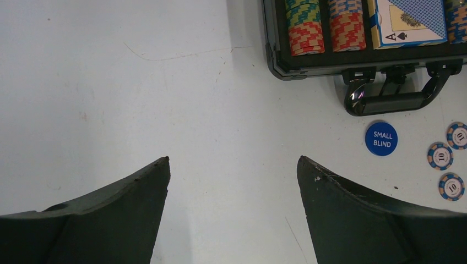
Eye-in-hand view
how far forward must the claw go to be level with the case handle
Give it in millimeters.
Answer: Approximately 146 millimetres.
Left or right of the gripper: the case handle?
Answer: From what I can see, right.
